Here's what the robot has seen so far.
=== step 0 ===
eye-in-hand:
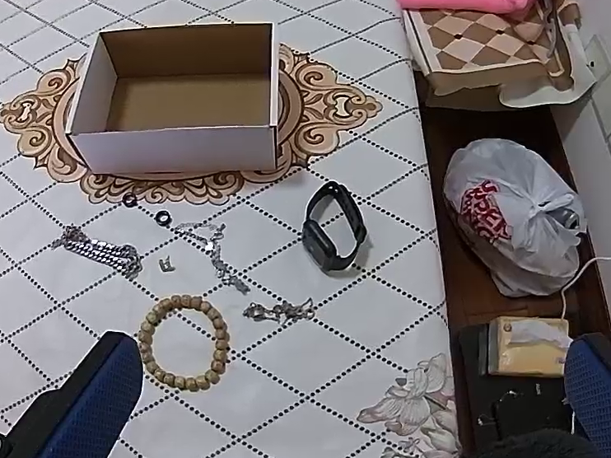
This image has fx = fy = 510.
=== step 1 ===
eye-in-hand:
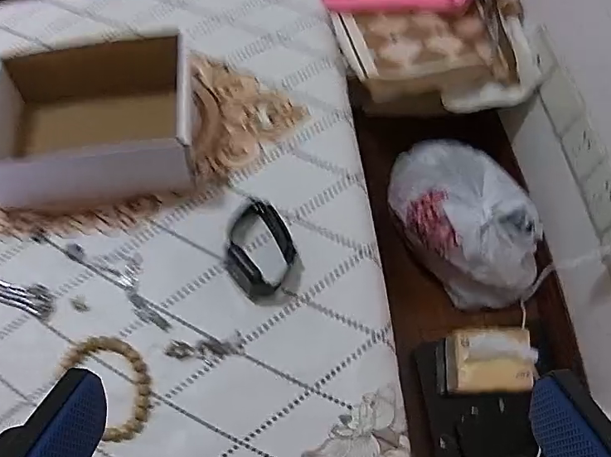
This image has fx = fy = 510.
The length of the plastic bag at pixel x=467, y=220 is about 325 mm.
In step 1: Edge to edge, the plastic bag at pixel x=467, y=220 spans 199 mm.
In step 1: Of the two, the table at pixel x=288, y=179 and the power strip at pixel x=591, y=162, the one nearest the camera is the table.
